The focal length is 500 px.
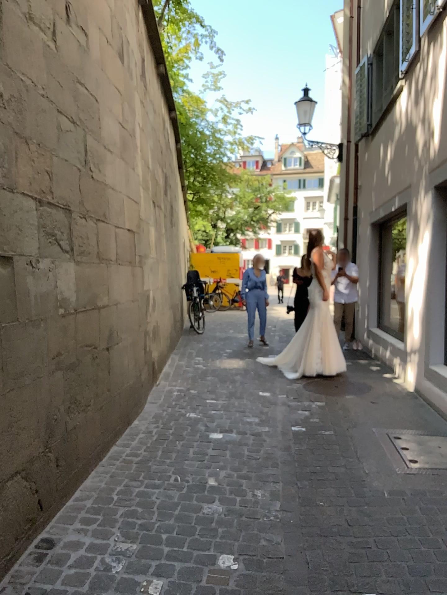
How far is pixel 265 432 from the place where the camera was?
12.9 ft

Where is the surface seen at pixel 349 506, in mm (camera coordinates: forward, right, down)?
(2723, 678, 1147)

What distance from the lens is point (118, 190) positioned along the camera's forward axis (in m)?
4.00

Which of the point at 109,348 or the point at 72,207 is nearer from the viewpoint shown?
the point at 72,207

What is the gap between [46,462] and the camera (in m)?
2.50

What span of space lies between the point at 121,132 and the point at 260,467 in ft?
9.40

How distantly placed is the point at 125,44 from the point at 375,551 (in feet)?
14.5

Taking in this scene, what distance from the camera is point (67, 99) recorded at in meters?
2.97

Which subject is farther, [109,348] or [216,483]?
[109,348]

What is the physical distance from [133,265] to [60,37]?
6.21ft

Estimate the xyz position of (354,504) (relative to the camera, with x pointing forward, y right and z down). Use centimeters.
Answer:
(275, 71, 114)

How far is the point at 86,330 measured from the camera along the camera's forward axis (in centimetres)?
313

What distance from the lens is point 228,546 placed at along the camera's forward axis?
235 centimetres

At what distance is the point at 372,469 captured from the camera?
3.19 meters

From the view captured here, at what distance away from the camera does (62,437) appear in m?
2.71

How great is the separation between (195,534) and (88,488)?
0.78 m

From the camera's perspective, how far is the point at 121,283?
3.95 metres

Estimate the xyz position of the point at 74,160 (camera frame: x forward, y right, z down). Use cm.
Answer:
(304, -91, -82)

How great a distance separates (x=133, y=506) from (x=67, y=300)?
1189 mm

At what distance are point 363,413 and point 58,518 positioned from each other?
109 inches
